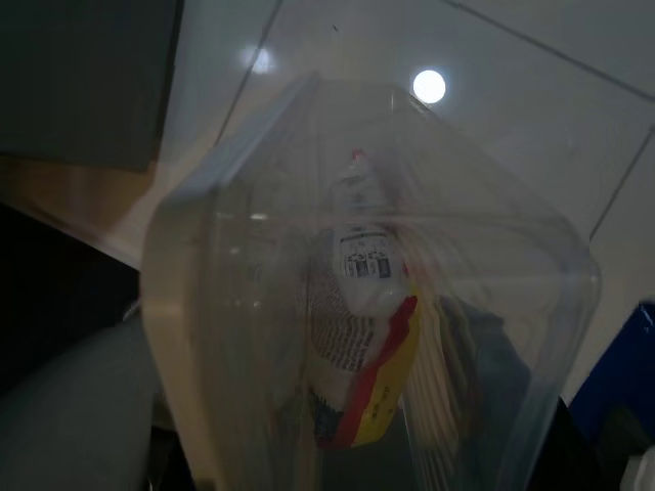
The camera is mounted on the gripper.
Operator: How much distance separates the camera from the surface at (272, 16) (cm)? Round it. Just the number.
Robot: 63
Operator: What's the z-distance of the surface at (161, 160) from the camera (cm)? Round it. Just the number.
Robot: 63
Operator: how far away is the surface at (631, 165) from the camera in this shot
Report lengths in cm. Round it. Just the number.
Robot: 59
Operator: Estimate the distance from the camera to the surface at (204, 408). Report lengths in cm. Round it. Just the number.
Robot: 8
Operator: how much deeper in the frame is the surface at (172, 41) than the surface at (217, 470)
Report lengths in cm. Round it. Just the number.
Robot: 56
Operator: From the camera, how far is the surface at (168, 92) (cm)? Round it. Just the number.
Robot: 64
